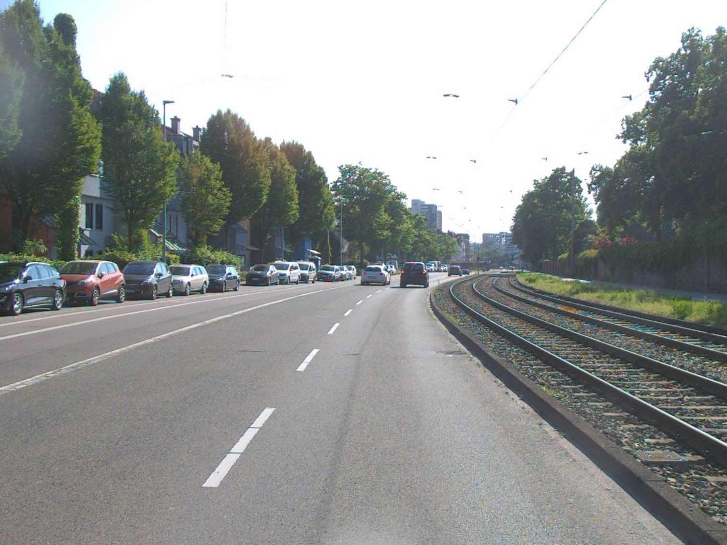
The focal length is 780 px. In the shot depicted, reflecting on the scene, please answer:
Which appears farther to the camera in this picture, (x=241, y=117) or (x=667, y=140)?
(x=241, y=117)

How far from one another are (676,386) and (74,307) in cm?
2140

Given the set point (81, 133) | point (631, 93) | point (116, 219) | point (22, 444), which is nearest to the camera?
point (22, 444)

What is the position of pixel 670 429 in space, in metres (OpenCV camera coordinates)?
(2.98, 1.45, 7.46)

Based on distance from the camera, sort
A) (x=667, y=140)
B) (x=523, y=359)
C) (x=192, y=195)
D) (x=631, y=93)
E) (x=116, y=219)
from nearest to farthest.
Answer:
1. (x=523, y=359)
2. (x=631, y=93)
3. (x=667, y=140)
4. (x=116, y=219)
5. (x=192, y=195)

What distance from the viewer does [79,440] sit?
6.72 meters

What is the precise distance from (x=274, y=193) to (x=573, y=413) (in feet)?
212

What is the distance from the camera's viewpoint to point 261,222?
71.8 m

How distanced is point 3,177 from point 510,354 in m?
25.8

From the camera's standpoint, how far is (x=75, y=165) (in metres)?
32.2

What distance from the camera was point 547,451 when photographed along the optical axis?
645 cm

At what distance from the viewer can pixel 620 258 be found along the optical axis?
61.3 m

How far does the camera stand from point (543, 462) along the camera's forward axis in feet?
19.9

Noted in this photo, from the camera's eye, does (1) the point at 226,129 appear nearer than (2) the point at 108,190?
No

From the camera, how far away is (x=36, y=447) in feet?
21.4

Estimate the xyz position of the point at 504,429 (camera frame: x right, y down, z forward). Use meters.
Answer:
(1.32, 1.40, 7.25)

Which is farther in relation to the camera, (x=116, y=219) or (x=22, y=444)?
(x=116, y=219)

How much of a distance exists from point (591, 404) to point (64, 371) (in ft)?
22.7

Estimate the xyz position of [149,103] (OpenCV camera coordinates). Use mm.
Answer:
(-12078, -9109, 44664)

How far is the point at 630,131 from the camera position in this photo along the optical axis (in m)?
67.4

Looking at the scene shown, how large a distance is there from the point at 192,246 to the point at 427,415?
4949 cm

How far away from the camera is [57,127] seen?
31497 millimetres

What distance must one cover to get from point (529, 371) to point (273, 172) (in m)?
62.1
